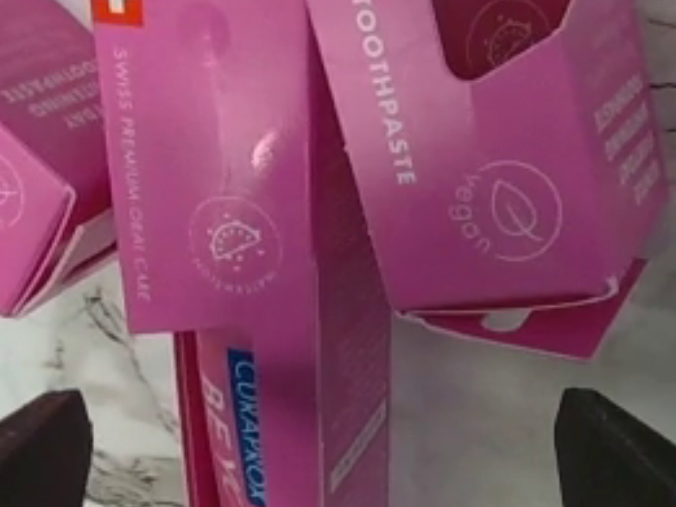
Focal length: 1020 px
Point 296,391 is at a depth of 6.3 inches.
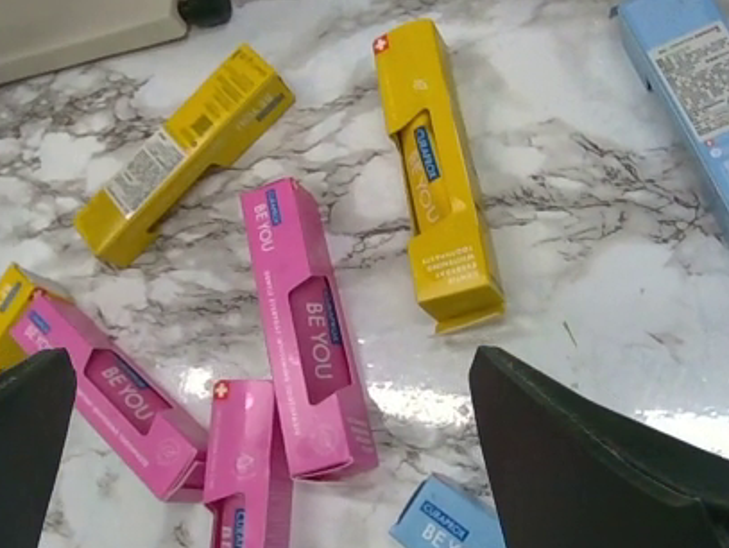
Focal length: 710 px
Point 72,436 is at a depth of 16.7 inches.
